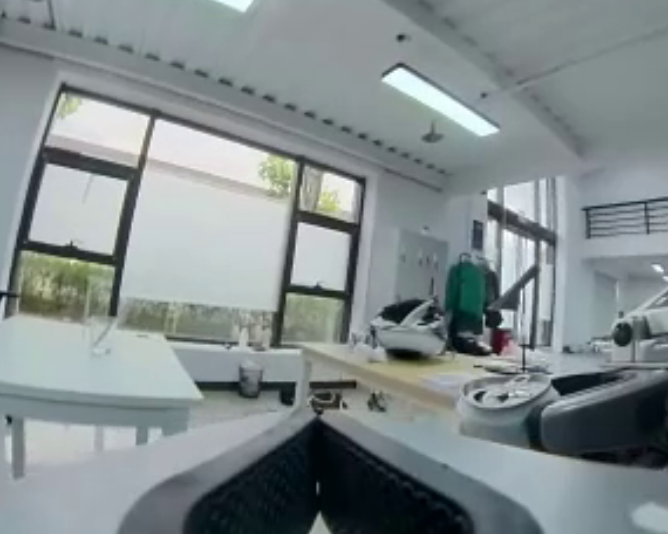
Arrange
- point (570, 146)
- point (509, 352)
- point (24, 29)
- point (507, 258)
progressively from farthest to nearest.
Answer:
point (507, 258) > point (509, 352) > point (570, 146) > point (24, 29)

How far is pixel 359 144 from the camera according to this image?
387.6 centimetres

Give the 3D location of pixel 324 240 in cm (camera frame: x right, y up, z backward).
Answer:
(-10.7, 31.4, -408.8)

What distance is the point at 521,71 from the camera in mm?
2347

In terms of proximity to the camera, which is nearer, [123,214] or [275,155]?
[123,214]

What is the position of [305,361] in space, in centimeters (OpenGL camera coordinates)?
(-14.0, -48.6, -177.6)

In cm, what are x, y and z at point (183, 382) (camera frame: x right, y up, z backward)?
(-36.3, -29.0, -80.6)

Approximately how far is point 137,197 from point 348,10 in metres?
2.360

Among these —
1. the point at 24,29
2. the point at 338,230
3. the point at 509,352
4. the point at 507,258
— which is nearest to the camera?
the point at 24,29

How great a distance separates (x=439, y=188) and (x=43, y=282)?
15.478 ft

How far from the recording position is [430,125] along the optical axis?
3.416m

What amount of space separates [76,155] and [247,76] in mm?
1704

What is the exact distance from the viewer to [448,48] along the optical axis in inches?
77.53

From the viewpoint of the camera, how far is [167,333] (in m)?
3.103

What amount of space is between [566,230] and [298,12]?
6.232 metres

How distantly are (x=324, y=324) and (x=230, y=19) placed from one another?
126.34 inches

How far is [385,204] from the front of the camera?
4.230 m

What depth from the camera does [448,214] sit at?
4.925 meters

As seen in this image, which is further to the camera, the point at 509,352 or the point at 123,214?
the point at 509,352

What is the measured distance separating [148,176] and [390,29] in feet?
7.935

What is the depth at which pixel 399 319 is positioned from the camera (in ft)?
5.653

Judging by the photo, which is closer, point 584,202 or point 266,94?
point 266,94

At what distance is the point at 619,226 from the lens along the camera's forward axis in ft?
17.401
